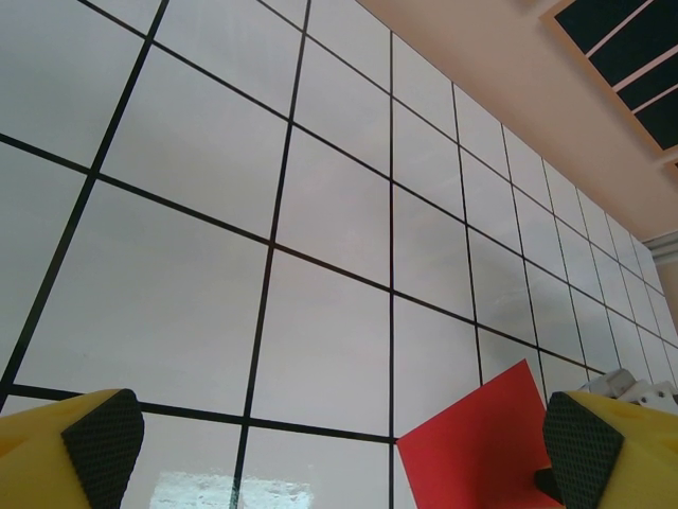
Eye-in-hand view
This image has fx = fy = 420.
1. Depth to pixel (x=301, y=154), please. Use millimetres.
294 millimetres
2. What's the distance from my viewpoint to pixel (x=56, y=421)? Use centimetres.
7 centimetres
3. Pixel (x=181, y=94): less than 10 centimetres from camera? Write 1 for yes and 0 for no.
0
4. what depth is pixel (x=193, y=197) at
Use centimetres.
23 centimetres
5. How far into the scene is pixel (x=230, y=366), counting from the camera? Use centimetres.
21 centimetres
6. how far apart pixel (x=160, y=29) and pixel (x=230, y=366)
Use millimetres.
207 millimetres
